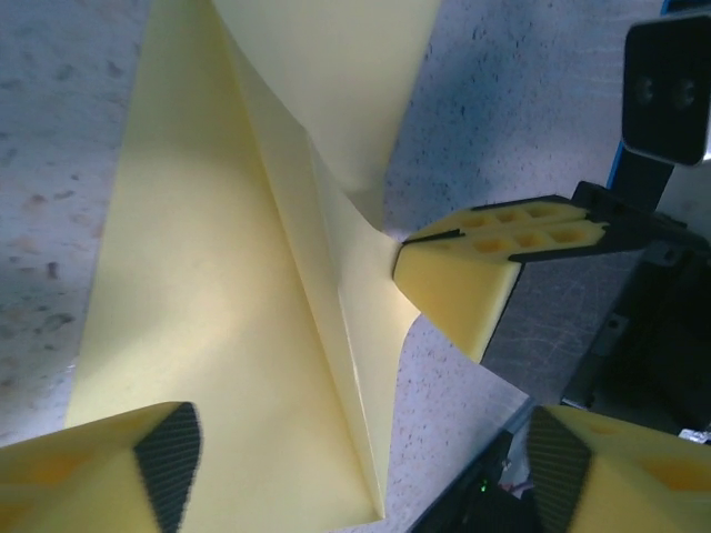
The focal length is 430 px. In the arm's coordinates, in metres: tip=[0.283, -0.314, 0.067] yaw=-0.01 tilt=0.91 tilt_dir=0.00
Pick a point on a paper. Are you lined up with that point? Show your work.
Paper: at (256, 311)
Where the gripper would land, going straight down: (208, 330)
Gap right in the picture ≈ 0.017 m
Gap up in the picture ≈ -0.001 m
Picture right, in the arm's axes = (cos(yaw), sin(yaw)) = (cos(-0.01), sin(-0.01)) = (1.000, -0.010)
Picture up, in the arm's axes = (-sin(yaw), cos(yaw)) = (0.010, 1.000)
Move = gap right × picture right + gap up × picture up = 0.017 × (1.000, -0.010) + (-0.001) × (0.010, 1.000) = (0.017, -0.001) m
Goal = tip + move = (0.283, -0.314) + (0.017, -0.001) = (0.300, -0.315) m
Length of the move = √(0.017² + (-0.001)²) = 0.017 m
Lined up (within 0.02 m)? 0.017 < 0.02, so yes
